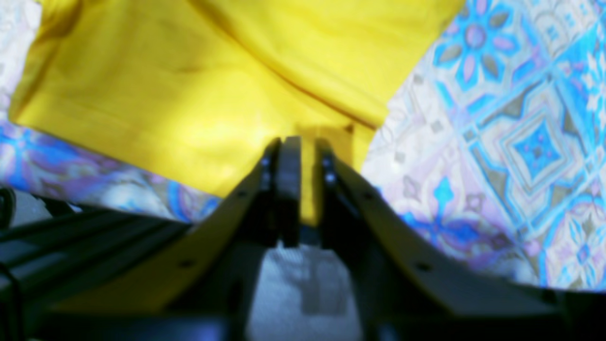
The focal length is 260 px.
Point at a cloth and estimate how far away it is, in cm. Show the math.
Location: (167, 82)
Edge pixels: (10, 110), (386, 110)
Apparent size = 386 - 10 = 376 px
Physical size ≈ 20.6 cm
Distance from the camera = focal length × physical size / apparent size = 260 × 20.6 / 376 = 14.2 cm
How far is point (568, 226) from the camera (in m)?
0.182
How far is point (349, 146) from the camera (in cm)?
16.1
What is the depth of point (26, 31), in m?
0.137
